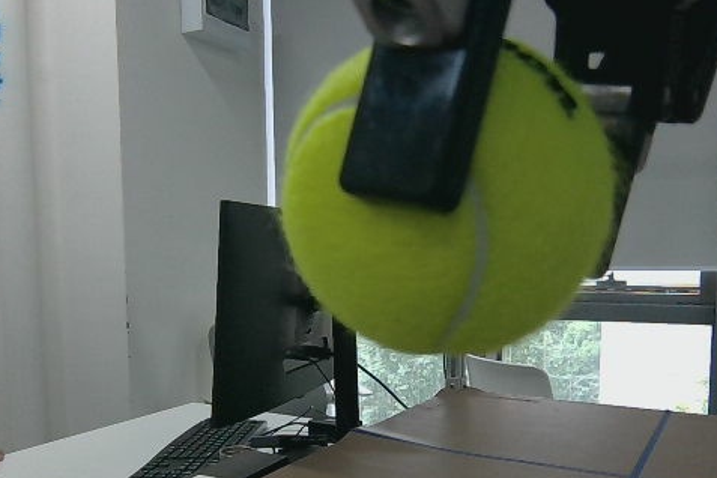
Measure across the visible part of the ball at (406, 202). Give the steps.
Physical size ≈ 6.1 cm
Opposite edges: (283, 210), (613, 189)
Size in pixels = sqrt((613 - 283)^2 + (210 - 189)^2) = 331 px
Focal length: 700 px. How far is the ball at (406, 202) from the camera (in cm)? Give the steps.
Distance from the camera = focal length * physical size / size in pixels = 700 * 6.1 / 331 = 12.9 cm
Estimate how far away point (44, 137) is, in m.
2.298
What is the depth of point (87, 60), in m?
2.196
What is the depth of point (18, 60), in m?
2.213
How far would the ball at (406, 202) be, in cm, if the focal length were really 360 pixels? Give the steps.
Distance from the camera = focal length * physical size / size in pixels = 360 * 6.1 / 331 = 6.6 cm
